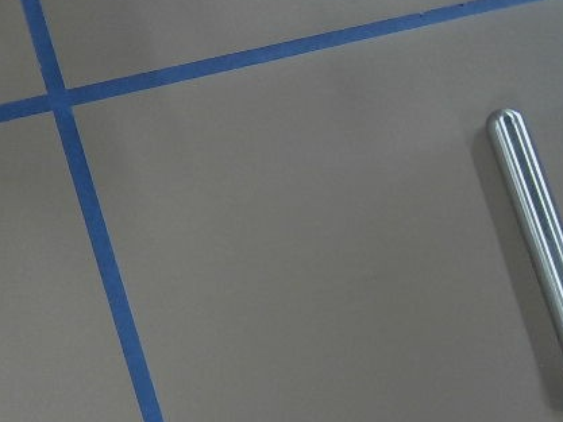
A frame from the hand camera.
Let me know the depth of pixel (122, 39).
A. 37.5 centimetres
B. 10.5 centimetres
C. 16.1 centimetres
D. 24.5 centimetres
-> A
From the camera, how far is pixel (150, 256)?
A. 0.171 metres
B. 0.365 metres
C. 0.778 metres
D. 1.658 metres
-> B
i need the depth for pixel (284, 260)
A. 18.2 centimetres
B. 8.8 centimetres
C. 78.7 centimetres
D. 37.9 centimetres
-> D
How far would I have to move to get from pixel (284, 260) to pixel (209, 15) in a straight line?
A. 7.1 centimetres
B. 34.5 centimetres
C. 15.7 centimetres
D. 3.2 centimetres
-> C
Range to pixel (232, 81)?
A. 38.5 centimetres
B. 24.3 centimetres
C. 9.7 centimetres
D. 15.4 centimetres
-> A
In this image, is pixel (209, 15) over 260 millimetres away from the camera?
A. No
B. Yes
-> B
